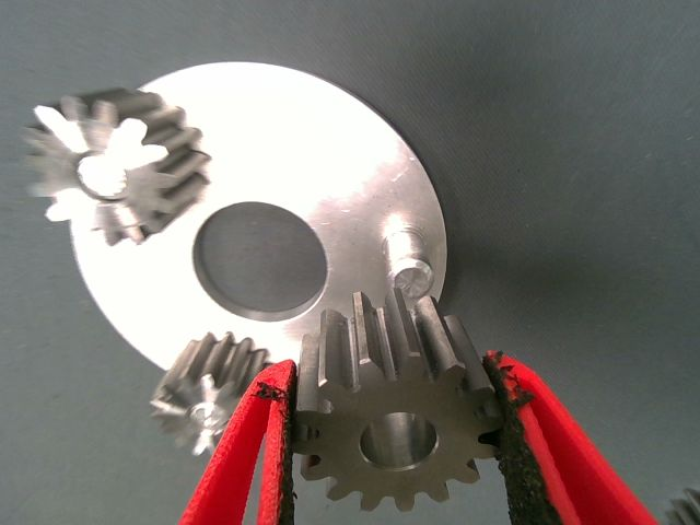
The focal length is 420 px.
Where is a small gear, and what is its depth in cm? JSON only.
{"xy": [397, 409], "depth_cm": 7.9}
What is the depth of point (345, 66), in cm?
13.3
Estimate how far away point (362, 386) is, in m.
0.077
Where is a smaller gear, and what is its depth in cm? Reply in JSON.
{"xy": [198, 394], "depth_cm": 15.0}
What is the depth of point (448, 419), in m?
0.081
